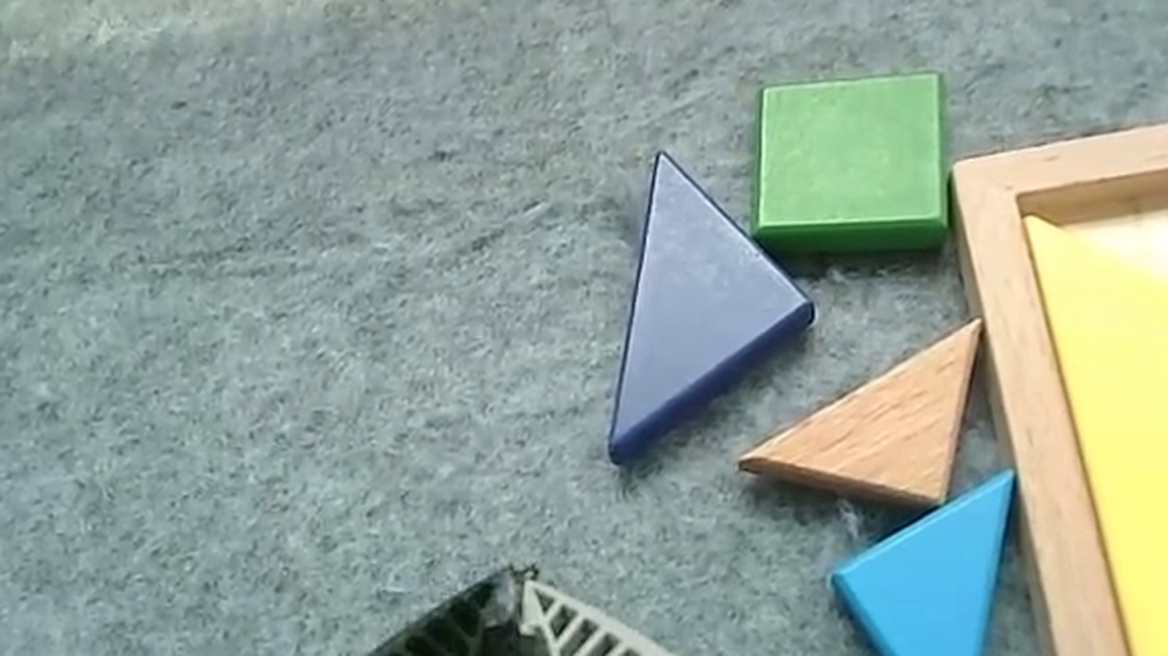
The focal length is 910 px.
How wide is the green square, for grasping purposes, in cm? The green square measures 3.3 cm across.
